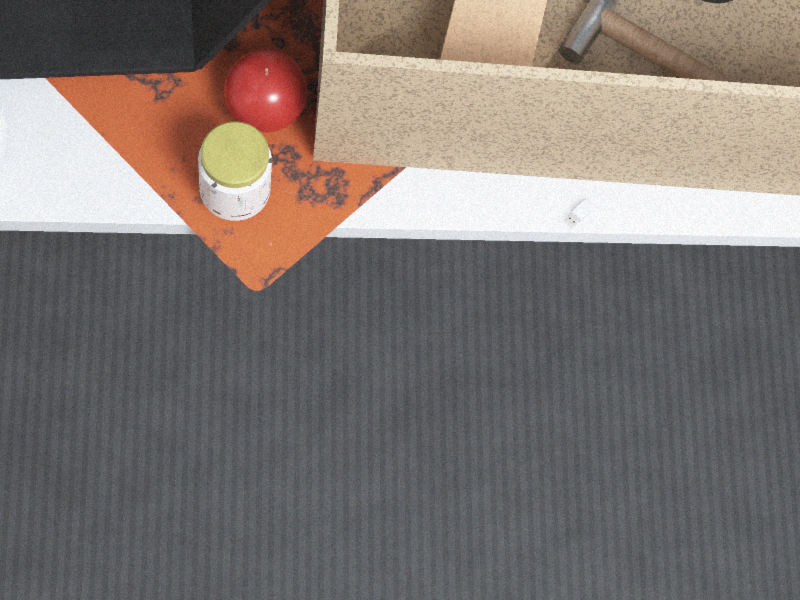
### Could you estimate how far the USB stick at x=579, y=213 is from the camera? Spell it out.
one hundred eighty-six centimetres

### What's the depth of the jar at x=234, y=171 in this frame? Spell it out.
one hundred seventy-five centimetres

### What's the range from the camera to the spot at pixel x=795, y=308? Spell it out.
two hundred fifty-five centimetres

